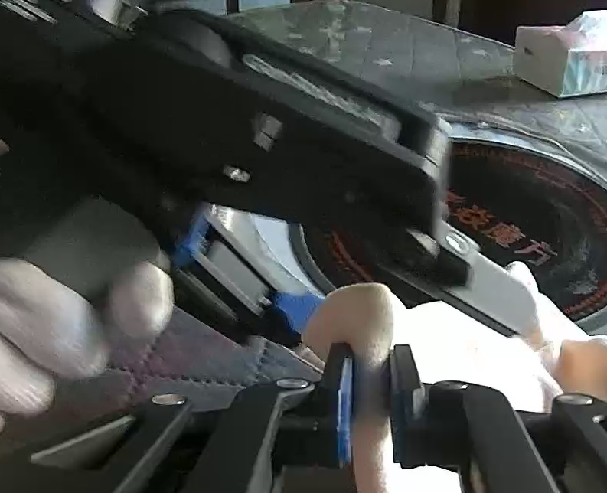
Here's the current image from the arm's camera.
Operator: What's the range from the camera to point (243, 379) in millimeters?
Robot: Somewhere near 256 mm.
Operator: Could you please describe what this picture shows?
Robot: A black robotic arm and a gripper are working with pale, soft-looking material on a quilted surface, with a round dark plate and a box in the background.
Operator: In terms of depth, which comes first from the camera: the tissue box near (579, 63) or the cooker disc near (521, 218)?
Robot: That's the cooker disc.
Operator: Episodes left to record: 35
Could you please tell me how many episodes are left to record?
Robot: 35 episodes
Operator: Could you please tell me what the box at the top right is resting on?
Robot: The grey quilted surface
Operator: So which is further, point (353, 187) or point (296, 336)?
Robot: I'd go with point (296, 336).
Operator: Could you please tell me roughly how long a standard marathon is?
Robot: A standard marathon is about 42.2 kilometres long.
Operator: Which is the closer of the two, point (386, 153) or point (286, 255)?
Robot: Point (386, 153), by the look of it.
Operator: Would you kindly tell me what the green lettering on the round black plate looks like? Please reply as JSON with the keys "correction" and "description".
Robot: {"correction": "The lettering is not green; it is reddish-orange.", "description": "It looks like Chinese characters."}
